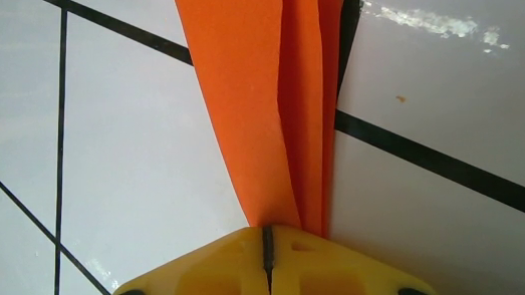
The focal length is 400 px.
(1) Robot: what's my move to the folded layers located at (243, 8) in my own frame, on all axes, in centimeters? Roughly is fine.
Solution: Expressed in the hand's own frame, the displacement to the folded layers located at (243, 8) is 1cm to the left, 5cm up and 1cm forward.
